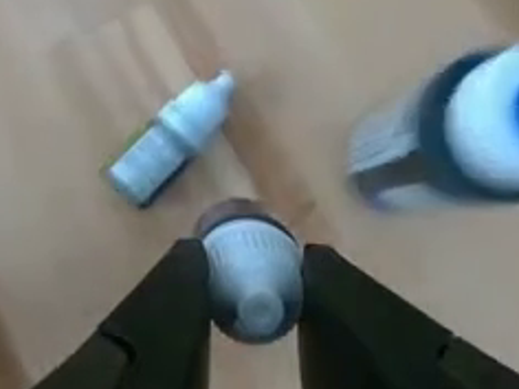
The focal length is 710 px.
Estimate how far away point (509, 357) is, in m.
0.231
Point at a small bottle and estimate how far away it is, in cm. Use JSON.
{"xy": [170, 141], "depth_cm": 21.4}
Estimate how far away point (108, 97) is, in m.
0.234
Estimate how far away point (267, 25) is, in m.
0.240
